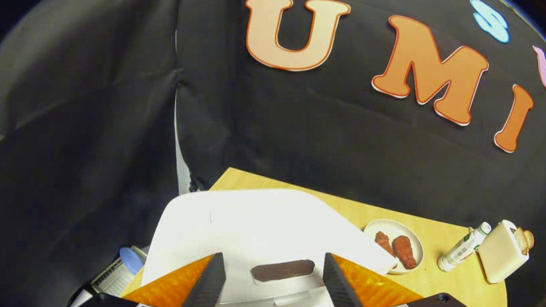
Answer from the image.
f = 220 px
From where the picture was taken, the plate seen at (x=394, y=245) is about 18.2 in away.
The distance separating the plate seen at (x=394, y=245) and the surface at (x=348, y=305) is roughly 20.5 in.
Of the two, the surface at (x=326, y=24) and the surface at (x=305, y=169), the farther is the surface at (x=305, y=169).
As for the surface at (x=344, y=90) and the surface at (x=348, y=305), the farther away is the surface at (x=344, y=90).
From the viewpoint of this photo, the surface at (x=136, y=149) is 26.5 in away.
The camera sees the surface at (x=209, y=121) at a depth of 34.1 in.
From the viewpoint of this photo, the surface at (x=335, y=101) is 24.7 in away.
